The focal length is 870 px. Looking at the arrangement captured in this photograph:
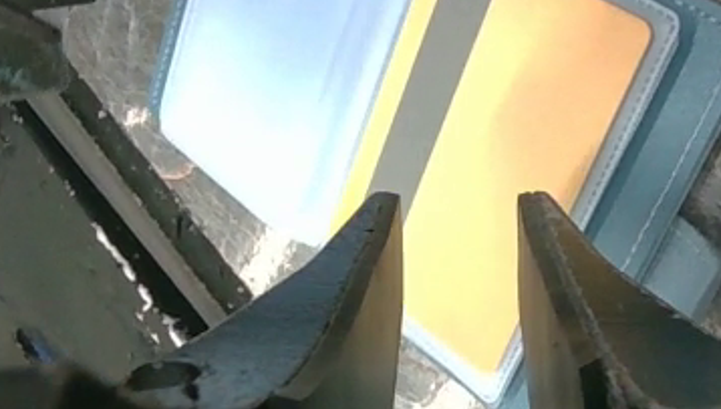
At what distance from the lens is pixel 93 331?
314 millimetres

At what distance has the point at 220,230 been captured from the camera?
266 mm

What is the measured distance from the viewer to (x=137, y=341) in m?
0.300

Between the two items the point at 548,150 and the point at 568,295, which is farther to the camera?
the point at 548,150

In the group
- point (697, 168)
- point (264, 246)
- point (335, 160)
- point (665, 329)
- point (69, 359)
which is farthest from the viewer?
point (69, 359)

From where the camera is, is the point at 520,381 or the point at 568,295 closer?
the point at 568,295

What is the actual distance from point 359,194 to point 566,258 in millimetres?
107

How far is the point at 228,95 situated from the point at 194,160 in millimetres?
24

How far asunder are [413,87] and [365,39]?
18mm

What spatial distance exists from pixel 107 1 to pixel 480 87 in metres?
0.153

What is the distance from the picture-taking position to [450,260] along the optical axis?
19.5 cm

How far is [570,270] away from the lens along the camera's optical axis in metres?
0.103

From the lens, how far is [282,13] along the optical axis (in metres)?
0.219

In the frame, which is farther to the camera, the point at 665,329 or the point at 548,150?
the point at 548,150

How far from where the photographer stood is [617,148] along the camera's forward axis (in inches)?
6.46

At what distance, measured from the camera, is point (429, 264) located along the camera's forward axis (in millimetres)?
199

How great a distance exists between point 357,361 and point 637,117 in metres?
0.094

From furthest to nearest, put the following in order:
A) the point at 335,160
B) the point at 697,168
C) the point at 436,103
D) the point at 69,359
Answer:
the point at 69,359
the point at 335,160
the point at 436,103
the point at 697,168

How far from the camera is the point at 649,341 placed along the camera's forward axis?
82mm

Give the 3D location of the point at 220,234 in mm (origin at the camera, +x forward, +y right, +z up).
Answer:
(266, -40, -8)

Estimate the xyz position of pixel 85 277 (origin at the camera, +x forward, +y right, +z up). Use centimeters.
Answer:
(31.4, -9.2, -2.4)

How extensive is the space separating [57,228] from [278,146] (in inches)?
5.05

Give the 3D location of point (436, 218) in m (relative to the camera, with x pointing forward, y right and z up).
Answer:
(0.196, 0.017, -0.003)
